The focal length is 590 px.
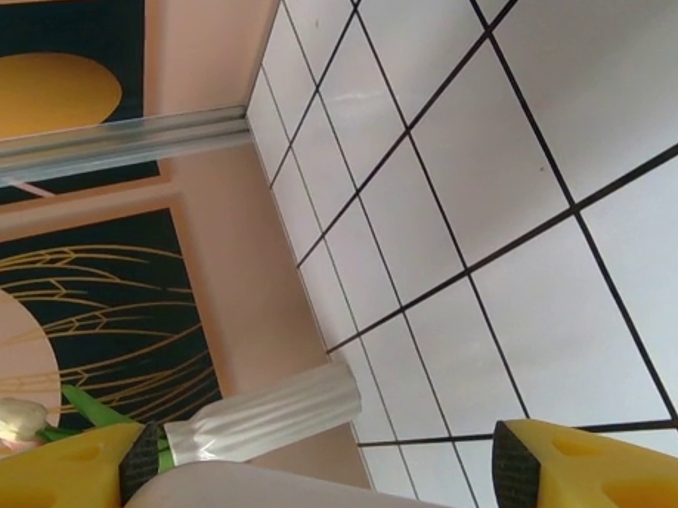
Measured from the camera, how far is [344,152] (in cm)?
47.9

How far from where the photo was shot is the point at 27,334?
24.65 inches

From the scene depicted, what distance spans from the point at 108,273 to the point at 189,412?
0.612ft

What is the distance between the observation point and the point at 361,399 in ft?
1.892

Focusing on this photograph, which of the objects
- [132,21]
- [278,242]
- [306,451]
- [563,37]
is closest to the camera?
[563,37]

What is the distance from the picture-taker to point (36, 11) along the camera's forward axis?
1.598ft

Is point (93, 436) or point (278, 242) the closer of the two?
point (93, 436)

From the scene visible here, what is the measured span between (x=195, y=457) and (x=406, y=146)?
1.074 feet

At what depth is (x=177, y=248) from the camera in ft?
2.316

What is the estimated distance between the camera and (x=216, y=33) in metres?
0.601

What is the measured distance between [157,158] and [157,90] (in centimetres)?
9.8

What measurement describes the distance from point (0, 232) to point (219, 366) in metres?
0.295

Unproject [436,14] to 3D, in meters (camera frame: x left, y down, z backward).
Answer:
(-0.055, -0.136, -0.328)

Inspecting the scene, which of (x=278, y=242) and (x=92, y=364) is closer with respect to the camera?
(x=92, y=364)

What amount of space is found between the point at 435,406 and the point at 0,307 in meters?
0.483

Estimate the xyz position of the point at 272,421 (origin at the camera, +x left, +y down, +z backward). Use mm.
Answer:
(62, 154, -539)

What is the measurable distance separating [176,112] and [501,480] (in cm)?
70.4

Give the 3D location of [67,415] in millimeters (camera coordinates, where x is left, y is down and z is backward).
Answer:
(290, 173, -613)

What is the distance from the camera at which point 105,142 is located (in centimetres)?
69.8

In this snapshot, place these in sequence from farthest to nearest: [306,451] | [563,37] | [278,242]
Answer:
[278,242]
[306,451]
[563,37]

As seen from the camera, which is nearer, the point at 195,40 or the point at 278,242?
the point at 195,40

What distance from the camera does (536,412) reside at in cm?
33.4

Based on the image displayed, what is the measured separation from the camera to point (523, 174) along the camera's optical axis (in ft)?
0.975
